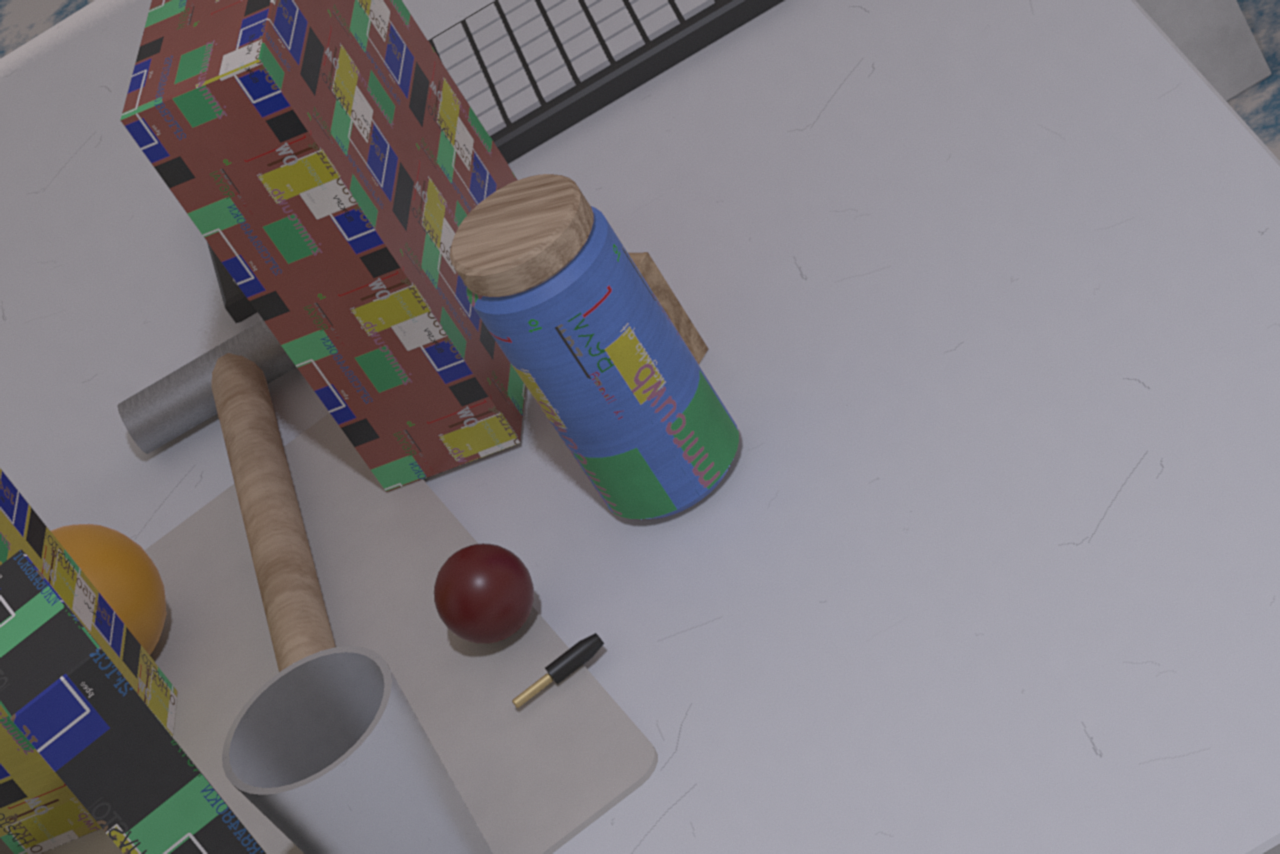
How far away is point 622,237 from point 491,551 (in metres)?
0.244

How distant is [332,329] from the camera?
1.553m

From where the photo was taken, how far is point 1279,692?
4.158 feet

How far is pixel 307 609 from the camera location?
1533 millimetres

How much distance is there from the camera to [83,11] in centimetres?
212.1

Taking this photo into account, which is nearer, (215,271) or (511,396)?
(511,396)

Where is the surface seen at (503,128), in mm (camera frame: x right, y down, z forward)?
(-64, -141, 1768)

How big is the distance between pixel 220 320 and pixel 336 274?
0.269 metres

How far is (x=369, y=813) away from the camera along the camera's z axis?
4.369 feet

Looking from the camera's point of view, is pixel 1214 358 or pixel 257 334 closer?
pixel 1214 358

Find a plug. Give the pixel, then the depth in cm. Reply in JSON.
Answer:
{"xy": [563, 666], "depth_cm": 145.0}

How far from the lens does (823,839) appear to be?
4.339 ft

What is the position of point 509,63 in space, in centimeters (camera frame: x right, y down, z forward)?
(-6.3, -17.5, 180.5)

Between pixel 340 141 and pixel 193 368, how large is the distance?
0.228m

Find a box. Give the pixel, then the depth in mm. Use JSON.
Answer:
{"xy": [338, 209], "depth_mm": 1514}

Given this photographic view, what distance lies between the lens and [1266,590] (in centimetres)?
130.7

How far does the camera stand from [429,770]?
1.350 metres

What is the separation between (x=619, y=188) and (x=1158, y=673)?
1.597 feet

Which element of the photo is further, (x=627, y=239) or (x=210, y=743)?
(x=627, y=239)
